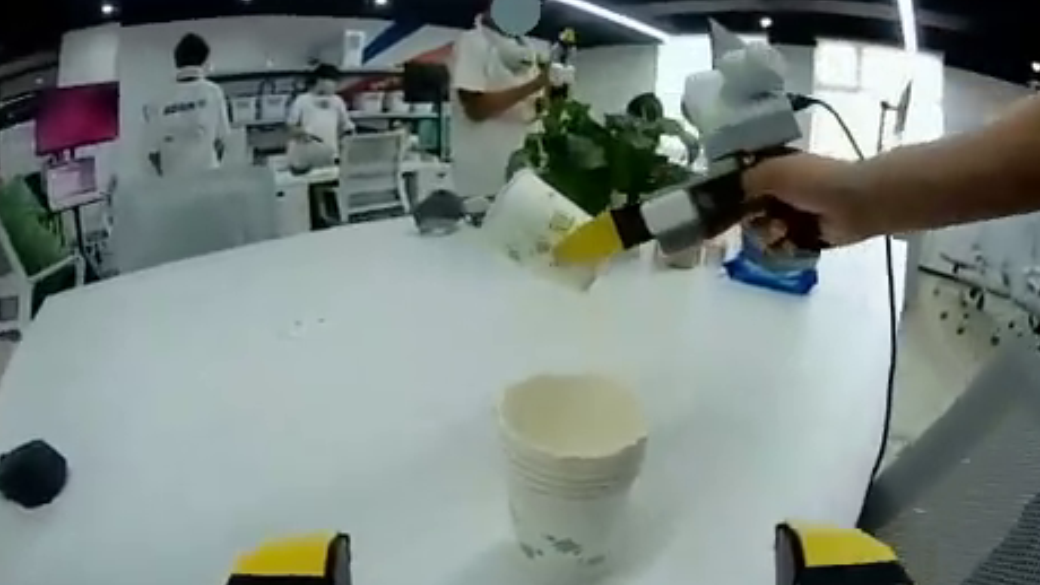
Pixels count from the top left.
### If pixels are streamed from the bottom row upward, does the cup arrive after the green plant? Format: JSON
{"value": "no"}

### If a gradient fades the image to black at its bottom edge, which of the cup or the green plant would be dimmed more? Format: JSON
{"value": "the cup"}

